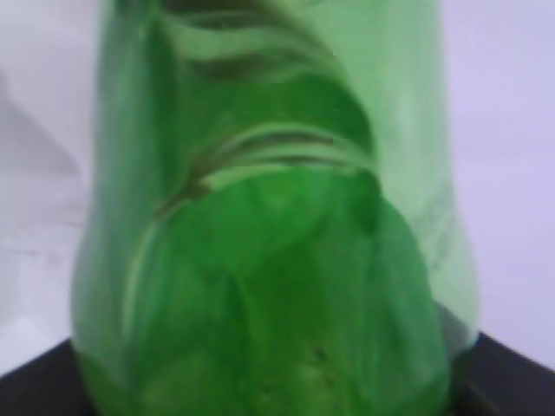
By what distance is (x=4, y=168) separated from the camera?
0.231 m

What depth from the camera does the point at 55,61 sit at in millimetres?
265

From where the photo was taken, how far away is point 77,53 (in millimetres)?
280

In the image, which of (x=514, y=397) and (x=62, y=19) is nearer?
(x=514, y=397)

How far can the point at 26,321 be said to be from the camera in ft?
0.748

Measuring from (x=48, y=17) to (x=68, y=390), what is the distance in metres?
0.265

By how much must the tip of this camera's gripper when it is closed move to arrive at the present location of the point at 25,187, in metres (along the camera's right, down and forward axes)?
(-0.142, -0.028, 0.120)

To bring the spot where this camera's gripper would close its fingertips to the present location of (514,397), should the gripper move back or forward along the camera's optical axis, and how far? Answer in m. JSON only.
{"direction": "back", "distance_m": 0.064}

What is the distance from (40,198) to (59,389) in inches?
8.58

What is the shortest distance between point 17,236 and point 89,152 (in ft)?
0.245

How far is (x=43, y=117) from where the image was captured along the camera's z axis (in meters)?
0.254

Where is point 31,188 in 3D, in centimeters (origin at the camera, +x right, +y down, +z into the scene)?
(-14.1, -0.2, 24.5)

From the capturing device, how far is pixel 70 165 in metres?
0.269

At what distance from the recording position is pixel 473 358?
0.230ft

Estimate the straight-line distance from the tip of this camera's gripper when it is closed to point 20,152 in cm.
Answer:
19.2

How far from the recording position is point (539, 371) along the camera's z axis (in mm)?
65

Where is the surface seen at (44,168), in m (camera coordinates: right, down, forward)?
(-0.138, -0.014, 0.252)

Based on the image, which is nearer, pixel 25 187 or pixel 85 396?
pixel 85 396

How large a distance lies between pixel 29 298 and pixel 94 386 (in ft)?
0.657

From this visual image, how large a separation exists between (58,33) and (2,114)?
68 mm

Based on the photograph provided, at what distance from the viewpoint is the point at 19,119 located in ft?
0.790

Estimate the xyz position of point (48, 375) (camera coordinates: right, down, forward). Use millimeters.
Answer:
(-35, 28, 66)
